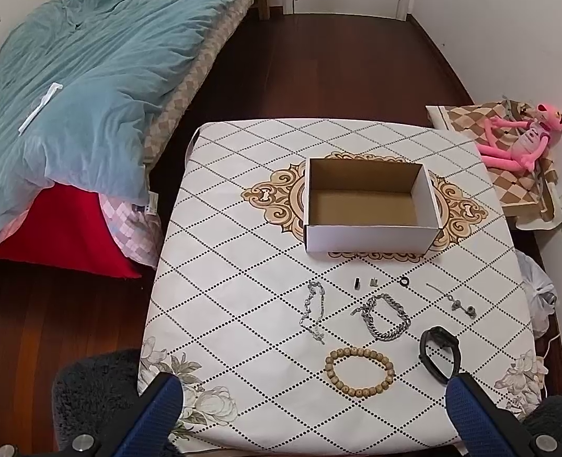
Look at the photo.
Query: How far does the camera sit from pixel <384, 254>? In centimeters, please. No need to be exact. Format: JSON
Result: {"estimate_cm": 42}
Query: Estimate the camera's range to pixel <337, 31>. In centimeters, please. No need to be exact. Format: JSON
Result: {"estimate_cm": 181}
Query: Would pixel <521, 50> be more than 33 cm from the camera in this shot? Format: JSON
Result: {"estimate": true}
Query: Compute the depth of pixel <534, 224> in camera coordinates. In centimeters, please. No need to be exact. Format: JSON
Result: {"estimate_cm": 68}
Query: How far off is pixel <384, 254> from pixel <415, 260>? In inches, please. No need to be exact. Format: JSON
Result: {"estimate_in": 2}
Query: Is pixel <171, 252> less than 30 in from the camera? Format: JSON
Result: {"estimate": true}
